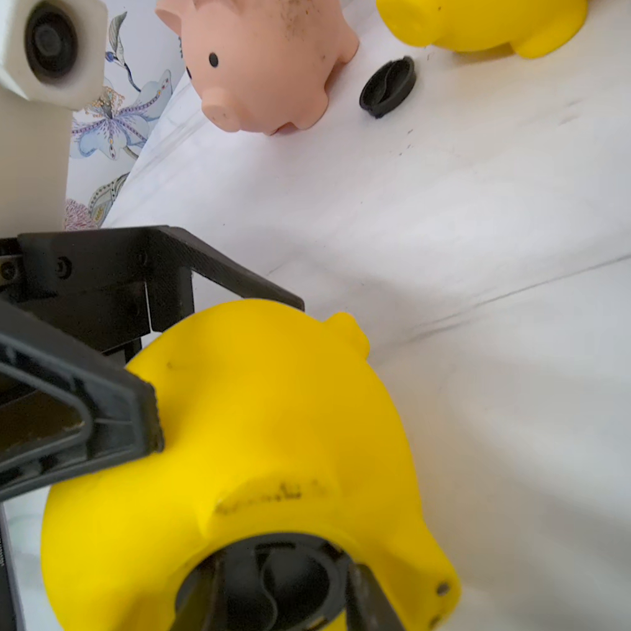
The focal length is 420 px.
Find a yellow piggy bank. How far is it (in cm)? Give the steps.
Location: (463, 24)
Endpoints: (389, 27), (581, 27)
Span in the image = 581 - 389 = 192 px
Actual span ~ 8.0 cm
Distance from the camera = focal length * actual span / span in the image = 420 * 8.0 / 192 = 17.5 cm
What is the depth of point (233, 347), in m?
0.10
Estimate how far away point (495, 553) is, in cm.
12.5
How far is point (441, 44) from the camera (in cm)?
19.2
